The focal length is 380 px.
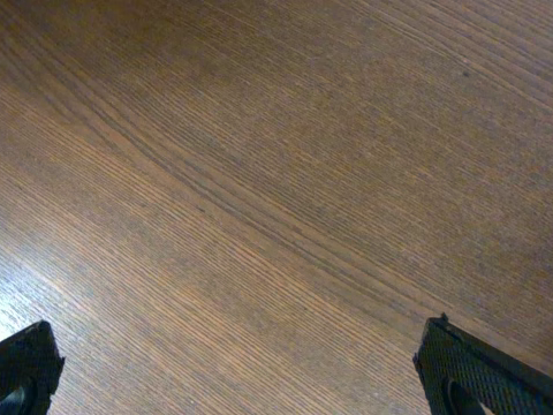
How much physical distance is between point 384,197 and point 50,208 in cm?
22.6

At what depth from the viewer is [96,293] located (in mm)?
239

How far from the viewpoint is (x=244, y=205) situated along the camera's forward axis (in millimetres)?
246

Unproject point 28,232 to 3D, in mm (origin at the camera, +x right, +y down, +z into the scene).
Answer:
(-173, 17, 245)

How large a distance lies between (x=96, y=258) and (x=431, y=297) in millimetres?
217

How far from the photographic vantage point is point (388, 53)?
0.852 feet

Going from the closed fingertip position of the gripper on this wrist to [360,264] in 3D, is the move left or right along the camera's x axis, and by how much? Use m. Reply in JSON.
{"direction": "right", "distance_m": 0.062}

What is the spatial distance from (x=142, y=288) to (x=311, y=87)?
176 mm

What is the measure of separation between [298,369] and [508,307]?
0.132 metres

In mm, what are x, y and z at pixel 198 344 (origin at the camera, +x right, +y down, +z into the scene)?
(-50, 87, 235)

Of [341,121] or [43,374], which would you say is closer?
[43,374]

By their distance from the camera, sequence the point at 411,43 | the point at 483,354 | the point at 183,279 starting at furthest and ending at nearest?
the point at 411,43
the point at 183,279
the point at 483,354

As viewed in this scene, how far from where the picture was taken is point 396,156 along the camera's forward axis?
0.250m

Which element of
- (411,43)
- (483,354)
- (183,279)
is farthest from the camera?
(411,43)

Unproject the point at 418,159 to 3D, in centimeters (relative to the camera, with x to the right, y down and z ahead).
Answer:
(9.1, -3.1, 24.9)

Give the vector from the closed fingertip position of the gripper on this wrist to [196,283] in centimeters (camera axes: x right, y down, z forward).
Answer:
(-4.3, 1.5, 14.5)

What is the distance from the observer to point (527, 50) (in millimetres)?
258

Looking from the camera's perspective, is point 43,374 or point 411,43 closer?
point 43,374

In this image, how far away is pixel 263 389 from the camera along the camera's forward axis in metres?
0.231

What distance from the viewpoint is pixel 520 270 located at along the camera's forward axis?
240 millimetres

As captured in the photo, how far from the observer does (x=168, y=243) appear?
0.798ft

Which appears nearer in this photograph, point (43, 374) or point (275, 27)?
point (43, 374)

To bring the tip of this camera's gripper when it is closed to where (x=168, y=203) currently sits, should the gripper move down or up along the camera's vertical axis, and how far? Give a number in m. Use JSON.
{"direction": "up", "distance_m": 0.037}

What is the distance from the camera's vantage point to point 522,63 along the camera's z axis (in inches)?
10.13

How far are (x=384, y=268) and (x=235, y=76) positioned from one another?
0.161 metres

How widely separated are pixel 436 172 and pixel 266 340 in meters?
0.152

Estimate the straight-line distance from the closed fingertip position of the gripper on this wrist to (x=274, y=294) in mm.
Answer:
146
